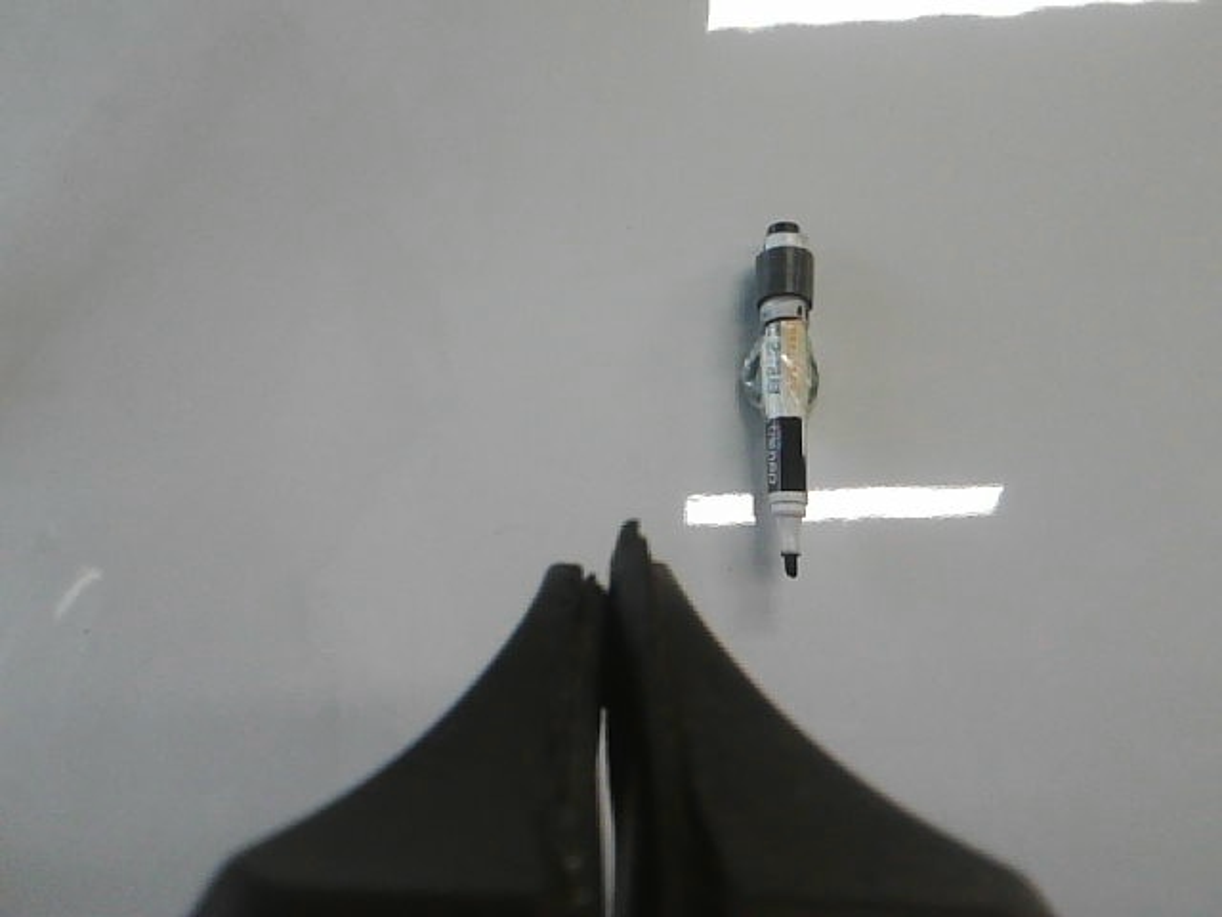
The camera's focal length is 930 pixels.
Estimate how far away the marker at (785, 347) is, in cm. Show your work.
Physical span ≈ 13.5 cm
Edges: (782, 222), (793, 575)
Span in pixels = √((793 - 782)² + (575 - 222)²) = 353 px
Depth = focal length × physical span / span in pixels = 930 × 13.5 / 353 = 35.6 cm
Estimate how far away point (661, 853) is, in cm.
7.1
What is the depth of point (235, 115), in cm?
39.6
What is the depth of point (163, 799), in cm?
34.9
